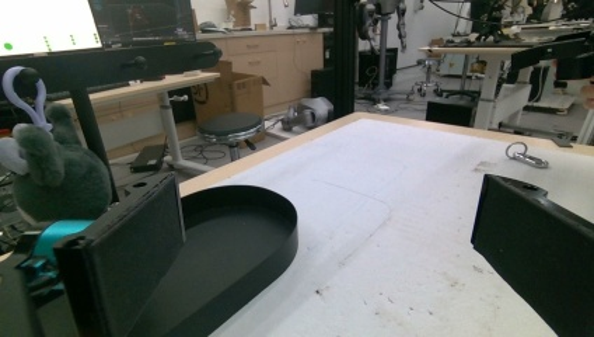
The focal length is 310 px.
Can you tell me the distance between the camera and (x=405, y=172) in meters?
0.46

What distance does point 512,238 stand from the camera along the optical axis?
0.227 feet

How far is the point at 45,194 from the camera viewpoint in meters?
0.20

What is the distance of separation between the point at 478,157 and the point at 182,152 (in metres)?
2.27

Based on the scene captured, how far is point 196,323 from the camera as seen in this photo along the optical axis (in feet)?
0.69

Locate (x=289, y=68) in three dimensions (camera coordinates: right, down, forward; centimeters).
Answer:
(-8.9, -110.5, 335.5)

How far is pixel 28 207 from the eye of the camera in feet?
0.66

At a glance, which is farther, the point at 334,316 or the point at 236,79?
the point at 236,79

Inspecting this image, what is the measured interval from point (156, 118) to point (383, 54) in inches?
104.95

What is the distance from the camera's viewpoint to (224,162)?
2176 mm

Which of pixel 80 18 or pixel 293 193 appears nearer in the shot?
pixel 293 193

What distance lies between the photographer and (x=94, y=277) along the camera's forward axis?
0.06 m

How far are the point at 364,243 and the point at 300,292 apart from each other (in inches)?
3.56

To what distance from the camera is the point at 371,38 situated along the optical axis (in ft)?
11.84

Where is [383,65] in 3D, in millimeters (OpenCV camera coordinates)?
(1006, -1207, 3558)

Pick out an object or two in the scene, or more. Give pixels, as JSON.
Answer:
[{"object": "small key ring", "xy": [524, 155]}]

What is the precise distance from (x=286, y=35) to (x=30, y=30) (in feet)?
7.72

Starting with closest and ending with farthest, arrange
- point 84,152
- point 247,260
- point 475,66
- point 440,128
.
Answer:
point 84,152, point 247,260, point 440,128, point 475,66
